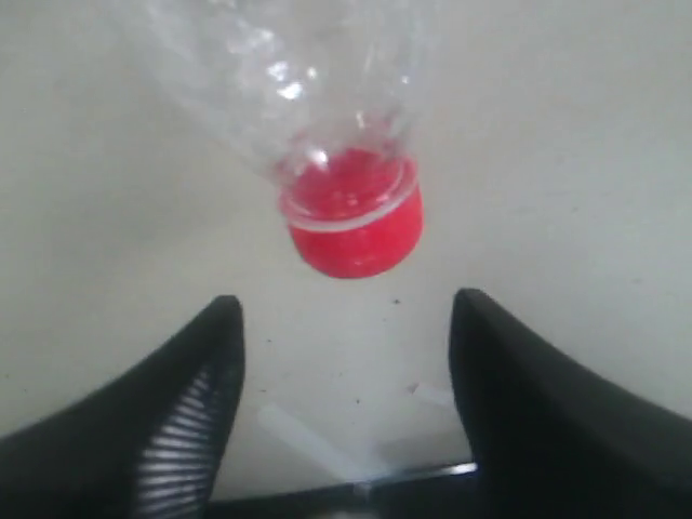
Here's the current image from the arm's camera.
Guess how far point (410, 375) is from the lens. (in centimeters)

22.1 cm

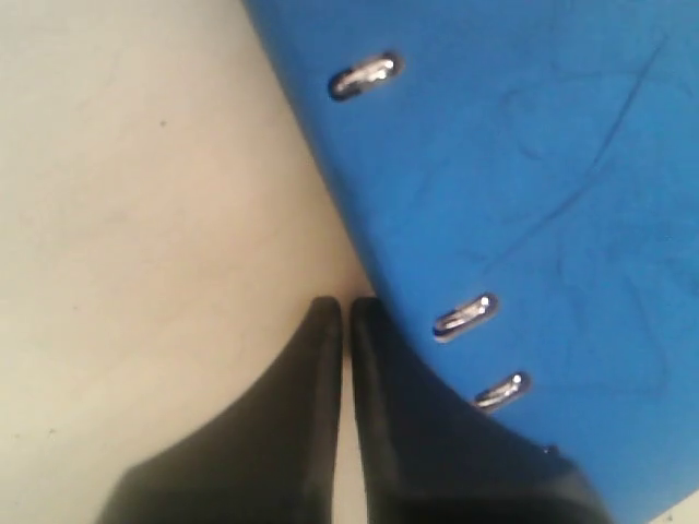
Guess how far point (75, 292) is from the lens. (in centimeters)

12.4 cm

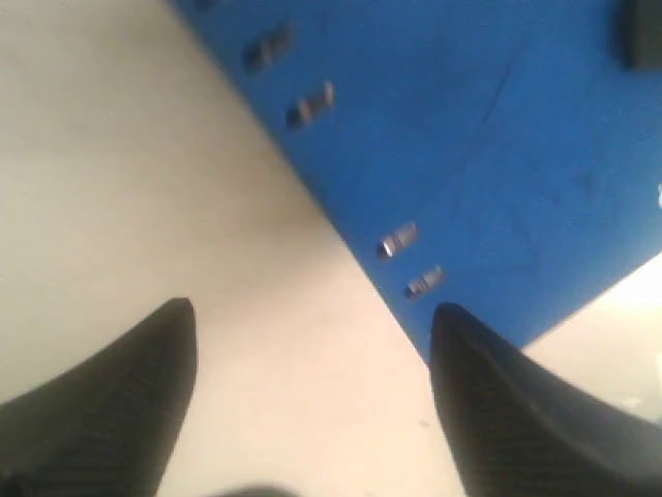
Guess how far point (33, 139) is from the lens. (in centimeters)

17.3 cm

